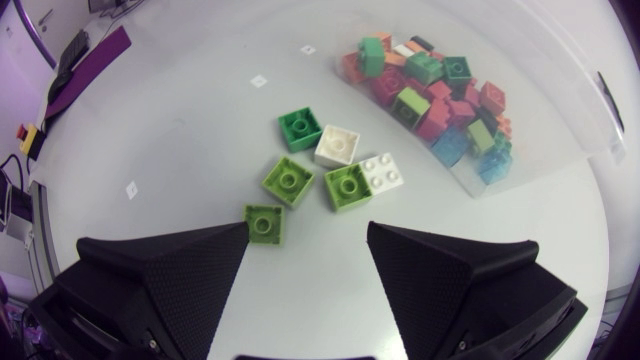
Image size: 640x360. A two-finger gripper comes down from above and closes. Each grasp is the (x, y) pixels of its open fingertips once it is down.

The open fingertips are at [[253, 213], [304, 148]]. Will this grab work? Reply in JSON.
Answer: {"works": false, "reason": "blocked"}

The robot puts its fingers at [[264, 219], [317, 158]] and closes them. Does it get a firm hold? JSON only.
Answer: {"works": false, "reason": "blocked"}

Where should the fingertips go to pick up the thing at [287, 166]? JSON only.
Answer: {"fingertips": [[265, 170], [316, 204]]}

